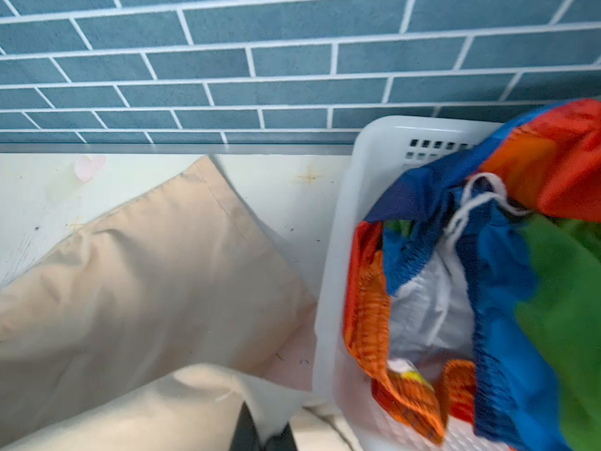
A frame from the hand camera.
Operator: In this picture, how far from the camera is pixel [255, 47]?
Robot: 339 mm or so.
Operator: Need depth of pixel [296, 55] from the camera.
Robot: 344 mm.
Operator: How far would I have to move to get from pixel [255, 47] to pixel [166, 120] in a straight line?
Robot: They're about 186 mm apart.
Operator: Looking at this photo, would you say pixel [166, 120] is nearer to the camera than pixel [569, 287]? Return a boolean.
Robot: false
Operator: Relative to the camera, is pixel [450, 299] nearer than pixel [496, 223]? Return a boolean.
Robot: false
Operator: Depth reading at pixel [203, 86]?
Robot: 386 mm, roughly.
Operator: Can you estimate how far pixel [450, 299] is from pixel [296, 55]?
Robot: About 289 mm.
